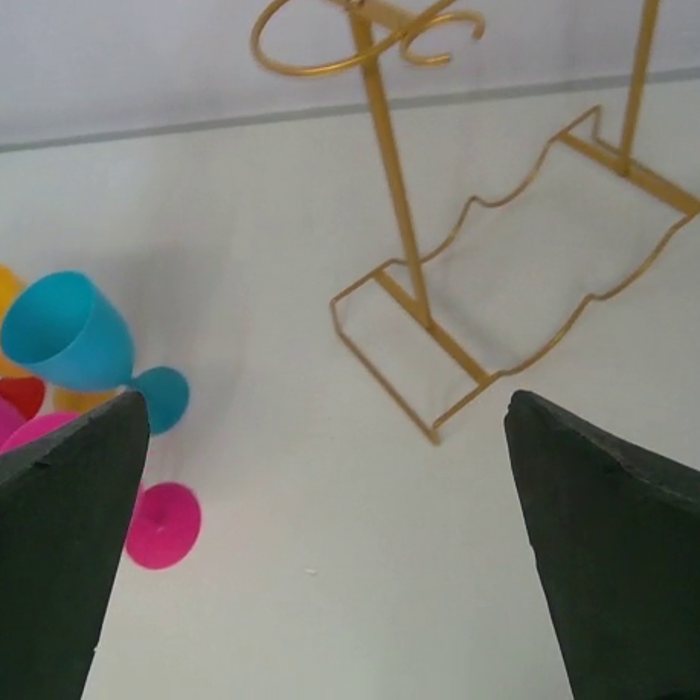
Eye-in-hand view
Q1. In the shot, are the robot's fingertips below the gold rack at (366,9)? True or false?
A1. true

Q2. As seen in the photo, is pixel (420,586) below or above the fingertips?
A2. below

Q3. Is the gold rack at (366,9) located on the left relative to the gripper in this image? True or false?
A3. false

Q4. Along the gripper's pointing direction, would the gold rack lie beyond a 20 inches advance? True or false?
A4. false

